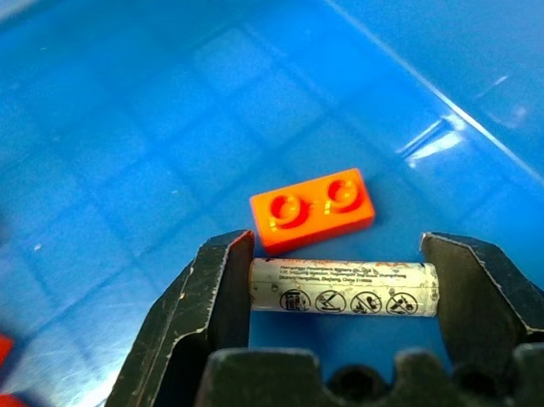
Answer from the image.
the adjacent orange brick near [312, 209] how wide
In inches, please. Return JSON.
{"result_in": 0.7}
the battery near [344, 287] how wide
In inches, please. Return JSON.
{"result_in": 0.6}
What's the camera's distance to the adjacent orange brick near [312, 209]? In inches, please. Return JSON.
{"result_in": 4.2}
